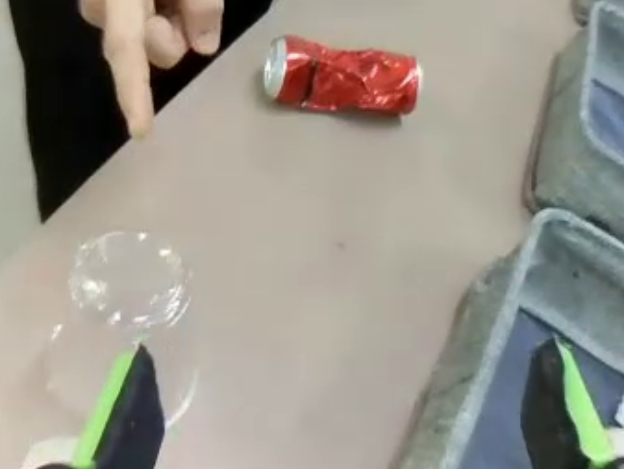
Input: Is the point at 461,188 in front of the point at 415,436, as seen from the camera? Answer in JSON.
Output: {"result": false}
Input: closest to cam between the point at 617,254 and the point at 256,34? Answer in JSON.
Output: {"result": "point at 617,254"}
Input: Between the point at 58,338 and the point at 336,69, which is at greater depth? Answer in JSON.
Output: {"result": "point at 336,69"}
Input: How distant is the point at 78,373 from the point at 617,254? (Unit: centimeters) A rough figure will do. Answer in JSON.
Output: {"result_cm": 37}
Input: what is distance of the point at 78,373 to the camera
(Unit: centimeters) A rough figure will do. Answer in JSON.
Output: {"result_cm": 38}
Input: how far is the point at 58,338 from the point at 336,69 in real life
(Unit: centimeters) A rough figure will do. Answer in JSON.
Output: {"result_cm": 30}
